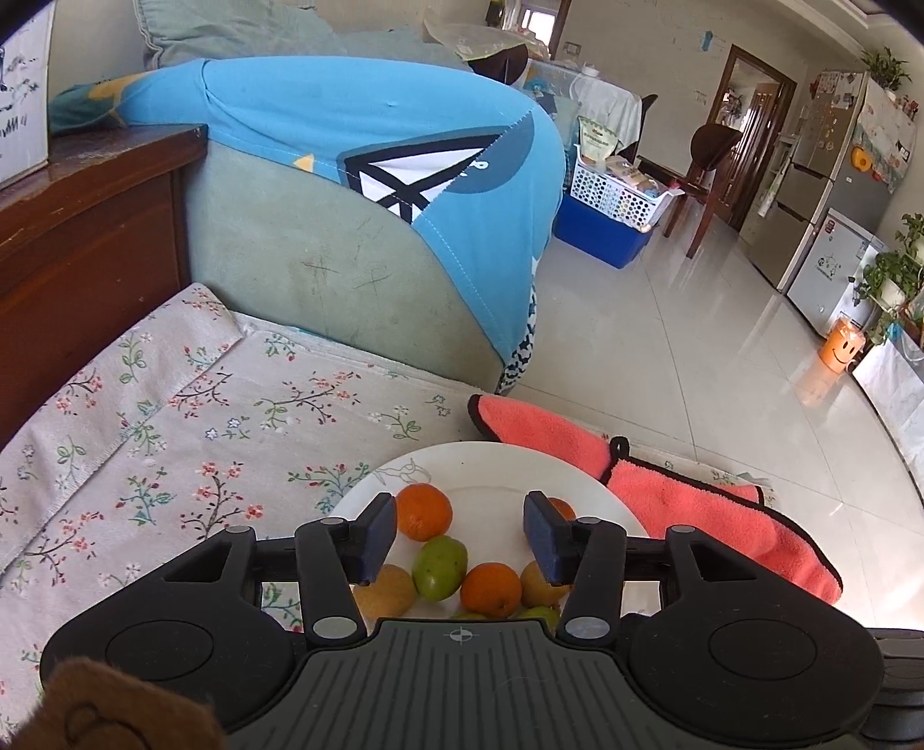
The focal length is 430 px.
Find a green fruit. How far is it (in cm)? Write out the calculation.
Pixel: (440, 563)
Endpoints: (415, 558), (463, 579)
Size in pixels = sqrt((463 - 415)^2 + (579 - 558)^2) = 52 px
Physical size: about 2.6 cm
Distance = focal length * physical size / size in pixels = 430 * 2.6 / 52 = 21.5 cm
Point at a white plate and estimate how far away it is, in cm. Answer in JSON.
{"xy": [485, 480], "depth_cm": 27.2}
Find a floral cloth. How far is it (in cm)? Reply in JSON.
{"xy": [277, 420], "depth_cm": 28.7}
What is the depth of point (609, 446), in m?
0.303
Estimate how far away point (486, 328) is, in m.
0.336
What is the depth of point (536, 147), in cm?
25.1
